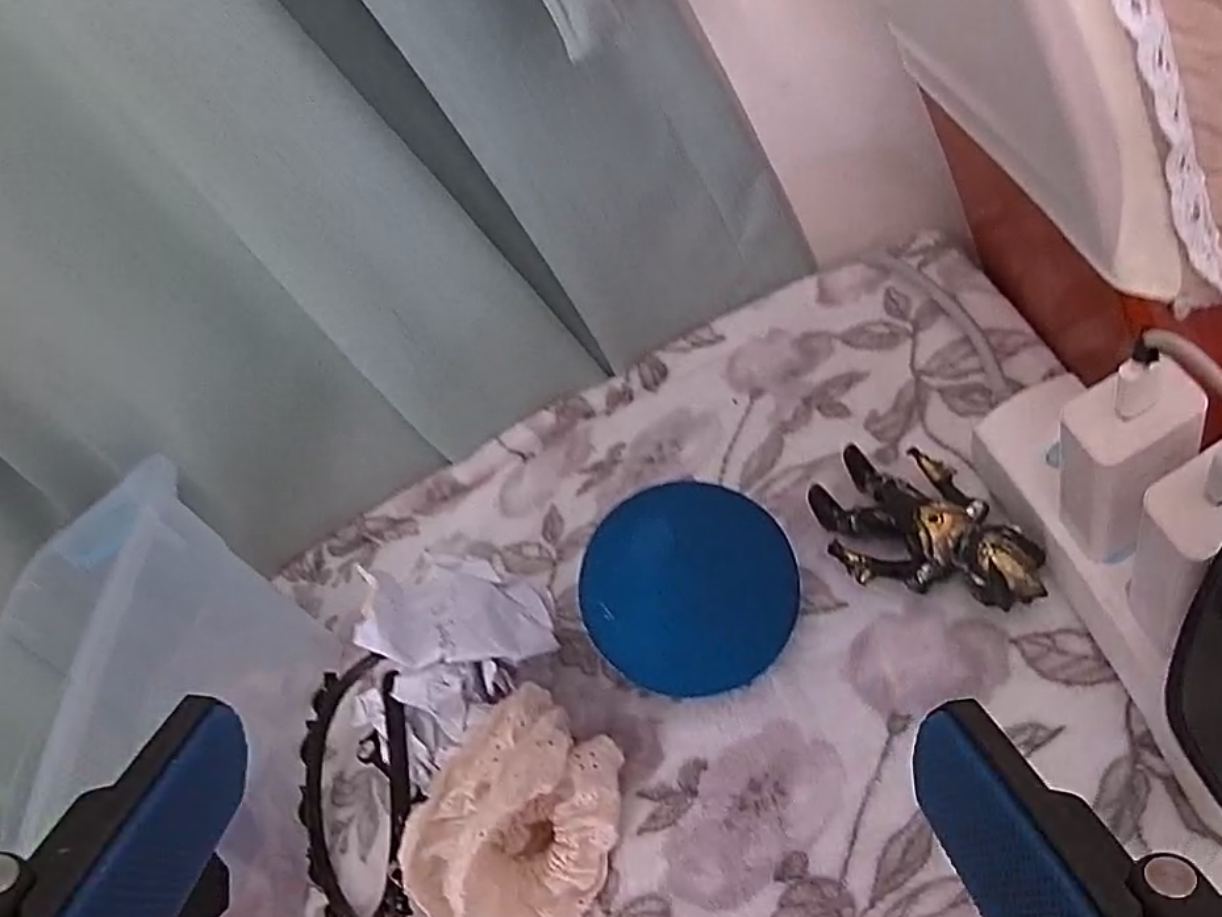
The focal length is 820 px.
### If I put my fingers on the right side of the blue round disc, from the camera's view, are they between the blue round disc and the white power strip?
yes

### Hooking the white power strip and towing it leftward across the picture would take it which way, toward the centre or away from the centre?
toward the centre

